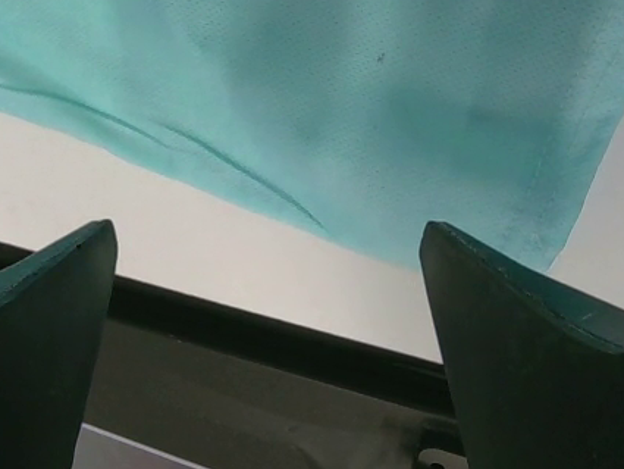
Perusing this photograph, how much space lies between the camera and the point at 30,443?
0.323 feet

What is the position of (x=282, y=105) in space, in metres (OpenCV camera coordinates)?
(-0.010, -0.045, 0.198)

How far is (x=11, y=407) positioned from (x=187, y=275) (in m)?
0.182

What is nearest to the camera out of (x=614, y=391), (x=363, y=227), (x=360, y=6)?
(x=614, y=391)

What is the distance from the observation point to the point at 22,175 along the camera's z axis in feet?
0.868

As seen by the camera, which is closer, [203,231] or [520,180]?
[520,180]

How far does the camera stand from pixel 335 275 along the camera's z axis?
0.793ft

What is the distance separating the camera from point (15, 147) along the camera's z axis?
254 mm

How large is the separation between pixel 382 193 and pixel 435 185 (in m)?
0.019

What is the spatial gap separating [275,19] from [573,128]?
97 millimetres

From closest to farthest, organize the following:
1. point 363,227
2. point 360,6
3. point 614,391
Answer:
point 614,391
point 360,6
point 363,227

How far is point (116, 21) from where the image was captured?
0.196 metres

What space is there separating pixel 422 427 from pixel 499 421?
178 mm

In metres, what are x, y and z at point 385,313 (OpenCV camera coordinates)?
(0.030, 0.033, 0.247)

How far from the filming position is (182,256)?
0.867ft

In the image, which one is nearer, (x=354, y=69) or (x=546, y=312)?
(x=546, y=312)

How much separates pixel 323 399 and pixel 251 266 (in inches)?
3.21

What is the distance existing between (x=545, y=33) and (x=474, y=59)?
20mm

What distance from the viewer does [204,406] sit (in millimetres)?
324

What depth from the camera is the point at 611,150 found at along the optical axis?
6.90 inches

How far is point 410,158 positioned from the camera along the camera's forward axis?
7.73 inches

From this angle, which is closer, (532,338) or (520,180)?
(532,338)

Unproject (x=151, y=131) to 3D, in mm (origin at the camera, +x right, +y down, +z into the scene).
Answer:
(-64, -41, 222)
